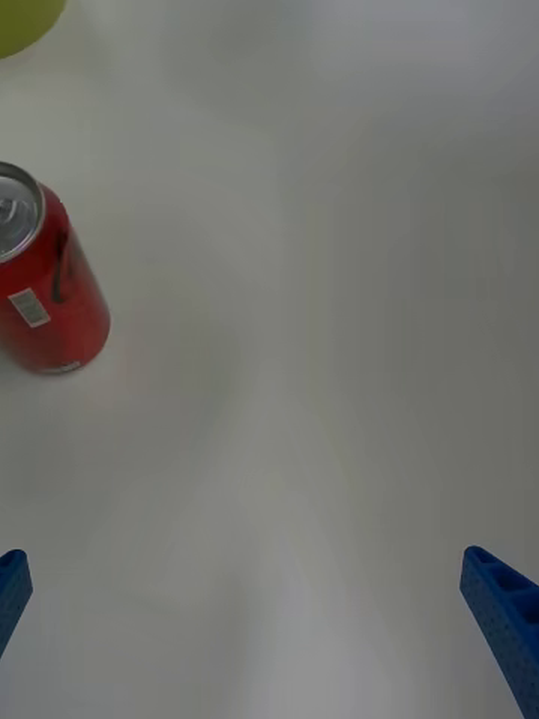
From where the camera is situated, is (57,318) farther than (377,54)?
No

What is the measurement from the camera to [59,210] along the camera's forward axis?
0.27m

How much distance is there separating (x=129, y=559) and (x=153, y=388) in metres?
0.10

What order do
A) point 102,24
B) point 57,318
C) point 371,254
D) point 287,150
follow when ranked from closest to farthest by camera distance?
point 57,318, point 371,254, point 287,150, point 102,24

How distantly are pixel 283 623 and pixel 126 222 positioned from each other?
26.9cm

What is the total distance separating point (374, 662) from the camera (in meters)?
0.30

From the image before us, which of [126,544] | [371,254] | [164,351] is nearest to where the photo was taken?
[126,544]

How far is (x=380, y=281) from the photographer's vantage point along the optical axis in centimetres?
39.0

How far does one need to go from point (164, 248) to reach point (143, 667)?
252 mm

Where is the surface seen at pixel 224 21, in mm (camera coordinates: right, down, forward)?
(-36, -264, 476)

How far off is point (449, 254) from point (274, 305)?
12.5 cm

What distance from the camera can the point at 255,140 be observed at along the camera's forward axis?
431 millimetres

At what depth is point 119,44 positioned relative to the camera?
18.13 inches

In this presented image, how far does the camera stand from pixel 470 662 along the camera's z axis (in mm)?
302

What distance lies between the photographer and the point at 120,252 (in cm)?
38.8

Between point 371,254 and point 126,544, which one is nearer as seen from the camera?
point 126,544

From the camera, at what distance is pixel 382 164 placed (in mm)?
429

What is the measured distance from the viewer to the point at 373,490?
0.34 metres

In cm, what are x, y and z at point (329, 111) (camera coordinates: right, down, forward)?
(4.4, -18.1, 44.6)

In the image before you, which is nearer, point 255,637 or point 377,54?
point 255,637

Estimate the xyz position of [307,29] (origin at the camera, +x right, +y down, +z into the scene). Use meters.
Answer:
(0.029, -0.258, 0.478)

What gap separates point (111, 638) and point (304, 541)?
11.4 centimetres

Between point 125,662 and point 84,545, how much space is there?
0.07 meters
